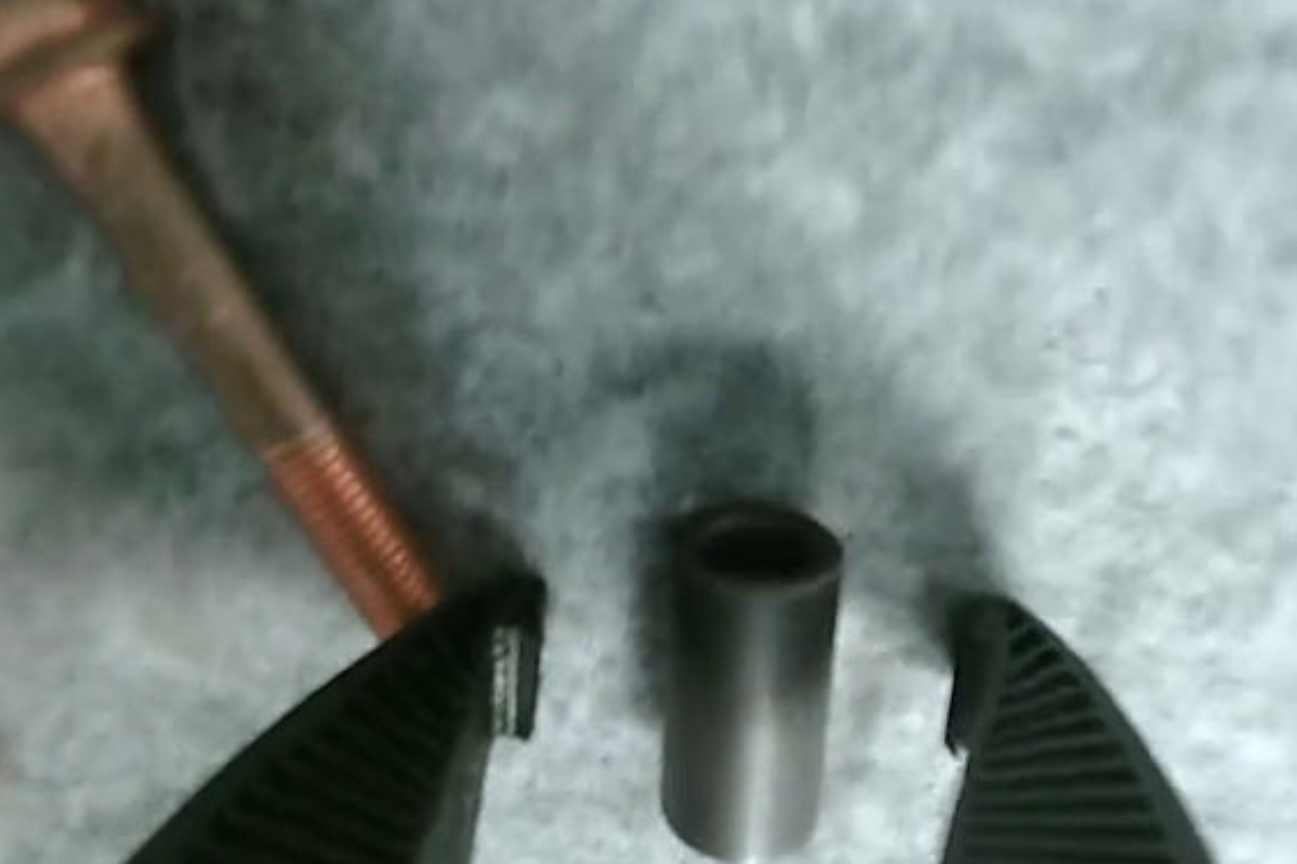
[request] How far should the jaws open to grab the black sleeve? Report lengths in centimeters. Round it. Just the number.
[reply] 2
[request] Along whichever side is longest, how long is the black sleeve? Report lengths in centimeters. Round it. Just the number.
[reply] 4
[request] How far off is the black sleeve from whoever took this picture? Report lengths in centimeters. Round it. Just the number.
[reply] 11
[request] How far from the camera would you say the bolt is? Report lengths in centimeters. Round it. Just the number.
[reply] 10
